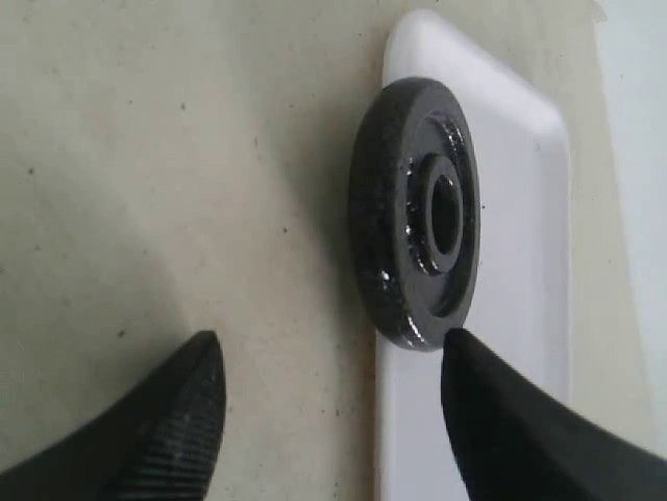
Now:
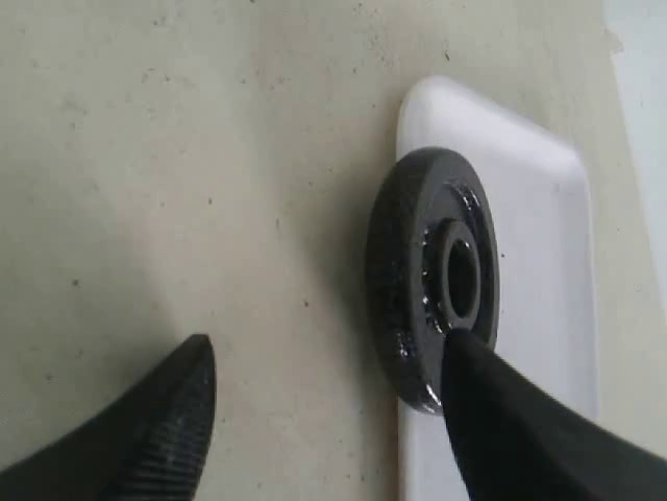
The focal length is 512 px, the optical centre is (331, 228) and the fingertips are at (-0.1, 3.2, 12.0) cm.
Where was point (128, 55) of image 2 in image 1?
out of view
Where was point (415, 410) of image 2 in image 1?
[394, 344]
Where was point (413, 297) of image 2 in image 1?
[397, 221]
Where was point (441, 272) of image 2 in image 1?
[425, 206]
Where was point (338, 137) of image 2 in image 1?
[322, 61]
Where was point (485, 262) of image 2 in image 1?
[467, 204]
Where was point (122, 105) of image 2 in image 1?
out of view
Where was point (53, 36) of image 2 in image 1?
out of view
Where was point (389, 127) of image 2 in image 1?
[374, 60]
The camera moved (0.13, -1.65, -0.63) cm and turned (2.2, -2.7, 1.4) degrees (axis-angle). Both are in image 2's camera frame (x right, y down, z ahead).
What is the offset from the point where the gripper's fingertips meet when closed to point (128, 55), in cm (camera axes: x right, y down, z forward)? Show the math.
Match in image 1: out of view, so can't triangulate
Depth by eye ~ 12.2 cm
Right of the camera = (x - centre x) * depth / focal length = (128 - 331) * 12.2 / 512 = -4.8 cm
Down from the camera = (y - centre y) * depth / focal length = (55 - 228) * 12.2 / 512 = -4.1 cm
Offset = (right, down, depth) - fingertips = (-4.8, -4.1, 12.2) - (-0.1, 3.2, 12.0) = (-4.7, -7.3, 0.2) cm
Would closing now pinch that exact spot? no
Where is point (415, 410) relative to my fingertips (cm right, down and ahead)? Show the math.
Match in image 1: (394, 344)
Lens distortion: small
Without the rotation = (394, 344) rotated by (-2.2, 2.7, -1.4) degrees = (422, 364)
Shift in y = 364 - 410 = -46 px
Pixels from centre = 364 - 228 = 136 px
Depth = (focal length * move down - pixels from centre * move ahead) / shift = (512 * (-1.65) - 136 * (-0.63)) / (-46) = (-844.8 - (-85.68)) / (-46) = -759.12 / (-46) = 16.5 cm
Right of the camera = (x - centre x) * depth / focal length = (415 - 331) * 16.5 / 512 = 2.7 cm
Down from the camera = (y - centre y) * depth / focal length = (410 - 228) * 16.5 / 512 = 5.9 cm
Offset = (right, down, depth) - fingertips = (2.7, 5.9, 16.5) - (-0.1, 3.2, 12.0) = (2.8, 2.7, 4.5) cm
Would closing now pinch that exact spot? no
